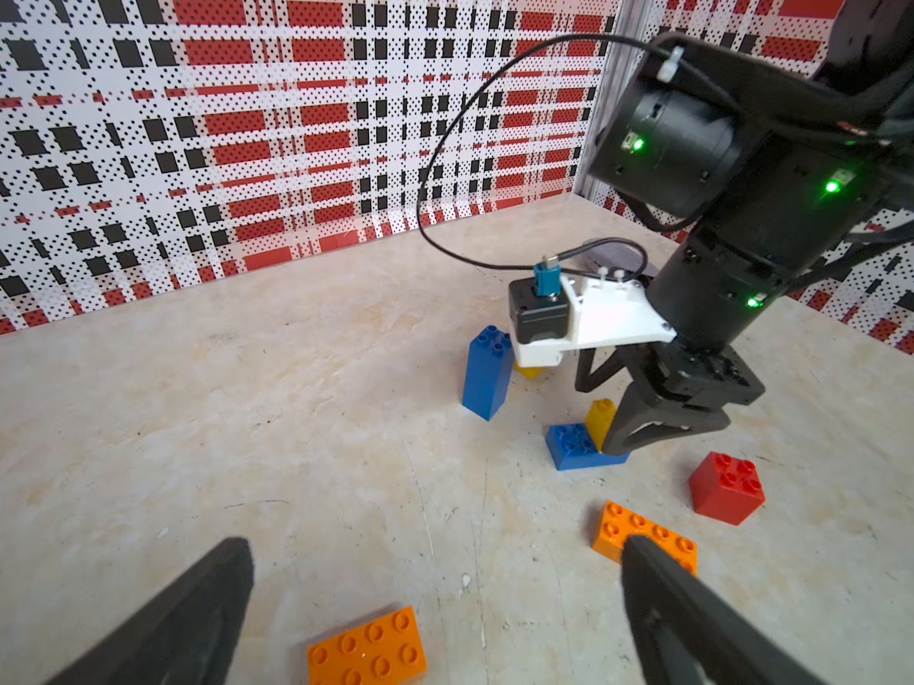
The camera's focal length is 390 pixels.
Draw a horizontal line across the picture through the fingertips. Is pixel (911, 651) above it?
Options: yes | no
no
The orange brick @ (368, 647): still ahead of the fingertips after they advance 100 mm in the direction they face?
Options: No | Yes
No
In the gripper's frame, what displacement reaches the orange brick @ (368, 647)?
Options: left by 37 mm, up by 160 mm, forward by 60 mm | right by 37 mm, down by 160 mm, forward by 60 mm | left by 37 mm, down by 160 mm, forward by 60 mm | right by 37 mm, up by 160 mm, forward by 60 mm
left by 37 mm, down by 160 mm, forward by 60 mm
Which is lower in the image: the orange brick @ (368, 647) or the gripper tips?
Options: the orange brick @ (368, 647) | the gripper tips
the orange brick @ (368, 647)
